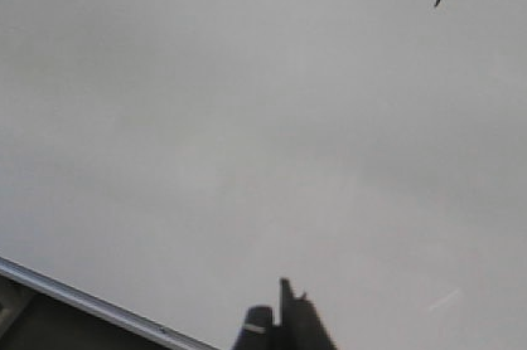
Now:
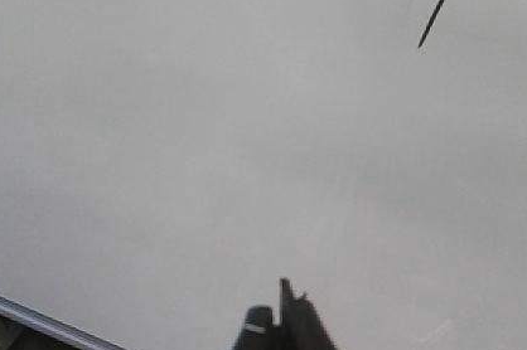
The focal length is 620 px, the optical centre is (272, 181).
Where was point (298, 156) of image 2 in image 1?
[308, 121]
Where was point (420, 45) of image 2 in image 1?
[436, 6]
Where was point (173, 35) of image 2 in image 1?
out of view
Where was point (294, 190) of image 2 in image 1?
[304, 155]
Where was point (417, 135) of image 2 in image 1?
[432, 98]
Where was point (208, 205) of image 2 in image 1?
[217, 171]
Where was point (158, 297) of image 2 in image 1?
[167, 263]
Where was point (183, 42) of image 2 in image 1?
[192, 2]
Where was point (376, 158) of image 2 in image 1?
[388, 122]
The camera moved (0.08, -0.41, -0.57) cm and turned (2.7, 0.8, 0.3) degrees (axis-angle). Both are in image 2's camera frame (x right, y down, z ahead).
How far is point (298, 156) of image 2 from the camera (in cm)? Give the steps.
Match in image 1: (308, 121)
Lens distortion: small
Corrected for the turn = (308, 121) rotated by (-2.7, -0.8, -0.3) degrees = (299, 150)
Disparity in y = 150 − 156 = -6 px, too small to triangulate
Depth ≈ 41.3 cm
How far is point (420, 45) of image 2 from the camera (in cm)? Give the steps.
Match in image 1: (436, 6)
Lens distortion: small
Corrected for the turn = (436, 6) rotated by (-2.7, -0.8, -0.3) degrees = (424, 37)
Disparity in y = 37 − 45 = -8 px, too small to triangulate
Depth ≈ 36.2 cm
